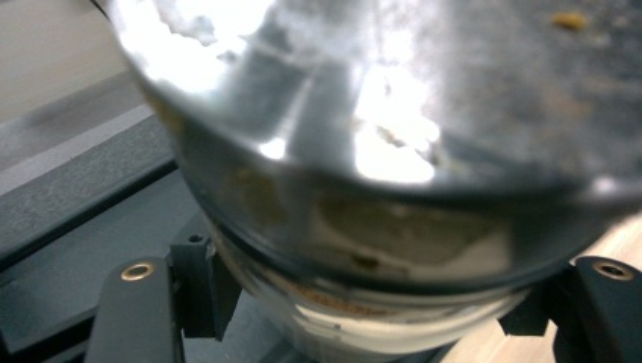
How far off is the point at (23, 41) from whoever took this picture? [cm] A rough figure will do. Close to 121 cm.
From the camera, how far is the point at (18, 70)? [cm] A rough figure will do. The camera is 124 cm from the point at (18, 70).
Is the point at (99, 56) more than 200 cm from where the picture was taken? no
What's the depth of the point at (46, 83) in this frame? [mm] Its depth is about 1336 mm.
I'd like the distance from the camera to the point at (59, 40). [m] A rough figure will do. The depth is 1.28 m.
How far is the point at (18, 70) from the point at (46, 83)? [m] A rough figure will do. Around 0.10 m, point to point.
